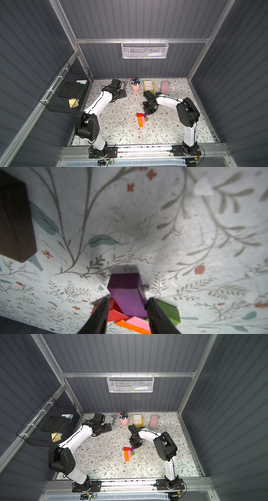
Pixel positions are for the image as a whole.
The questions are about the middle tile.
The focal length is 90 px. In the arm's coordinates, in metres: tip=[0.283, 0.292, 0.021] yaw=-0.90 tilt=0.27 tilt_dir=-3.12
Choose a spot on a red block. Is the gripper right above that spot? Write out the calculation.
Red block: pixel (116, 314)
Going straight down, the gripper lands at: (130, 302)
Error right in the picture ≈ -0.018 m
Error up in the picture ≈ -0.036 m
Picture right, in the arm's axes = (cos(yaw), sin(yaw)) = (cos(-0.90), sin(-0.90)) = (0.622, -0.783)
Picture up, in the arm's axes = (-sin(yaw), cos(yaw)) = (0.783, 0.622)
Move = error right × picture right + error up × picture up = -0.018 × (0.622, -0.783) + (-0.036) × (0.783, 0.622) = (-0.039, -0.008) m
Target = tip + move = (0.283, 0.292) + (-0.039, -0.008) = (0.244, 0.284) m
Length of the move = √((-0.039)² + (-0.008)²) = 0.040 m
Lined up (within 0.02 m)? 0.040 ≥ 0.02, so no
